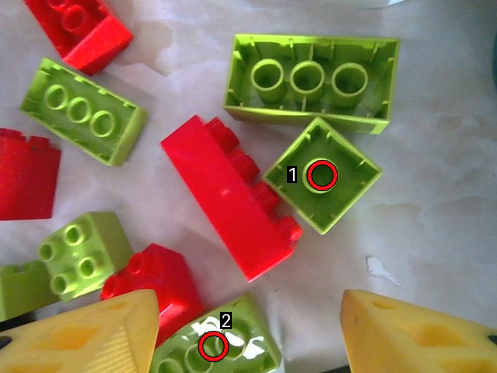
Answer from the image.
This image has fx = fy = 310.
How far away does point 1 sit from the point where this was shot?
11.8 cm.
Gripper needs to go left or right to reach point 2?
Left.
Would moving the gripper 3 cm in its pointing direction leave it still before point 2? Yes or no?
No.
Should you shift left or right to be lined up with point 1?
Right.
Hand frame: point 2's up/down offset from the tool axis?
4.4 cm down.
